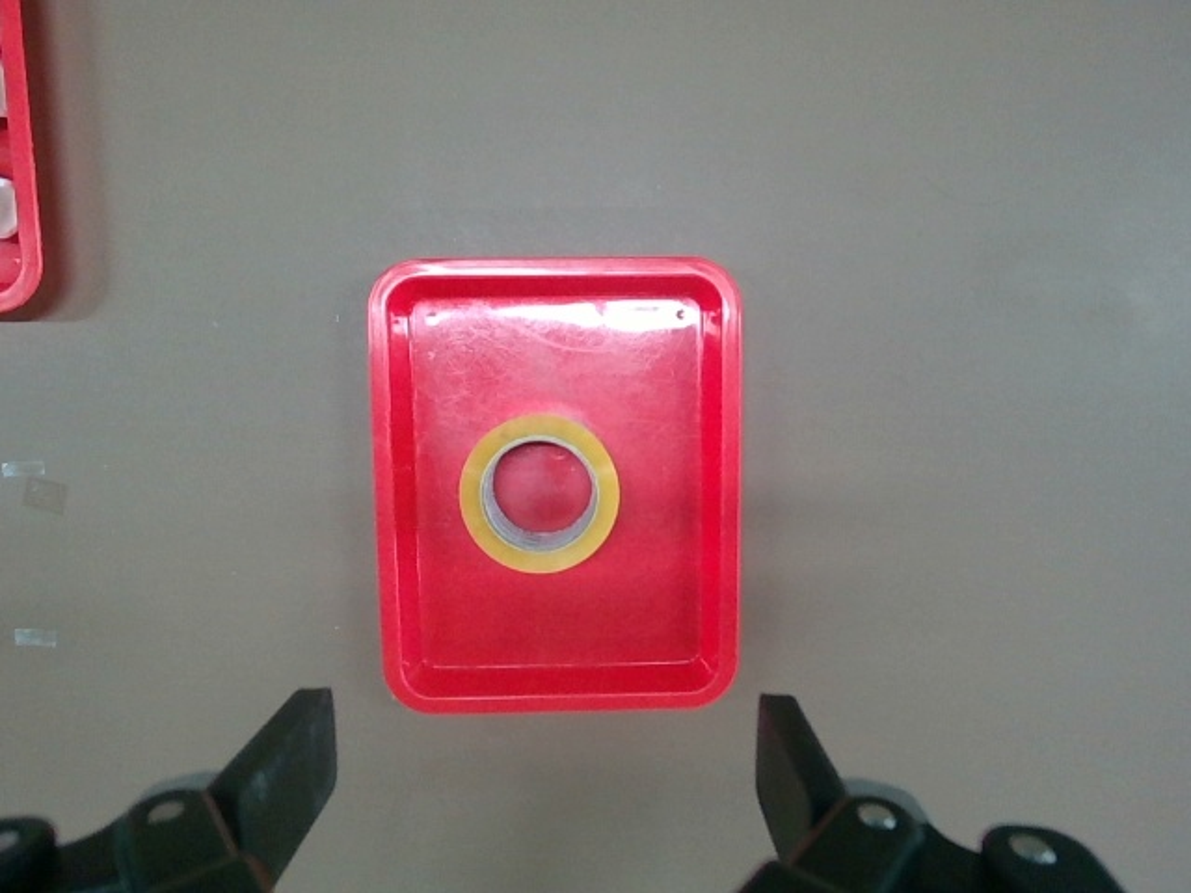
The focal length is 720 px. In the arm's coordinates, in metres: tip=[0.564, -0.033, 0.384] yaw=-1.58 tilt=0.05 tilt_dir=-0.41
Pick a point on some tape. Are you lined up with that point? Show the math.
Tape: at (514, 547)
Going straight down, the gripper lands at: (571, 493)
Error right in the picture ≈ -0.040 m
Error up in the picture ≈ -0.031 m
Picture right, in the arm's axes = (cos(yaw), sin(yaw)) = (cos(-1.58), sin(-1.58)) = (-0.009, -1.000)
Picture up, in the arm's axes = (-sin(yaw), cos(yaw)) = (1.000, -0.009)
Move = error right * picture right + error up * picture up = -0.040 * (-0.009, -1.000) + (-0.031) * (1.000, -0.009) = (-0.031, 0.040) m
New position = tip + move = (0.564, -0.033) + (-0.031, 0.040) = (0.533, 0.007) m
Distance to move = sqrt((-0.031)^2 + 0.040^2) = 0.051 m
Lined up (within 0.02 m)? 0.051 >= 0.02, so no
